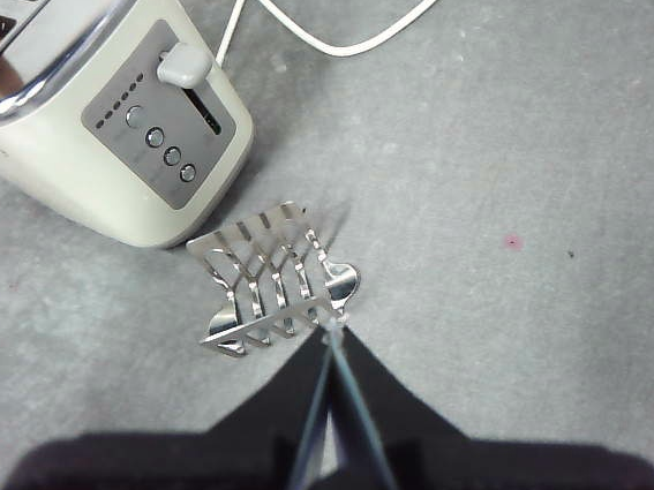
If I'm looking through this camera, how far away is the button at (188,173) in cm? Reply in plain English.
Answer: I'd estimate 37.9 cm.
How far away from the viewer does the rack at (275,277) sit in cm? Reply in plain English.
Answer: The camera is 39.1 cm from the rack at (275,277).
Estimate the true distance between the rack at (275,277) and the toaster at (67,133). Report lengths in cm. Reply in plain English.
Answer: Around 16.7 cm, point to point.
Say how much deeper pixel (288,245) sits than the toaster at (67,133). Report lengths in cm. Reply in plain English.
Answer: Close to 9.7 cm.
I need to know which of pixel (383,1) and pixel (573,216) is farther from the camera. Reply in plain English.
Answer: Looks like pixel (383,1).
